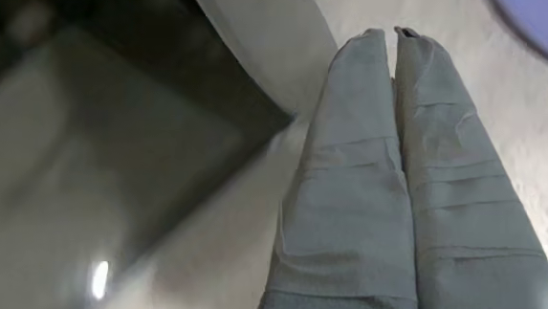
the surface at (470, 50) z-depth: 36.8 cm
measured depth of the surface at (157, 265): 39.4 cm
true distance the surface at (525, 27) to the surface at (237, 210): 20.4 cm
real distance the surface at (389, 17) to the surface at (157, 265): 21.2 cm
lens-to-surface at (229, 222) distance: 38.7 cm
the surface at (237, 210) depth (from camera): 38.7 cm
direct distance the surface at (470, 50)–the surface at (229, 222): 18.2 cm
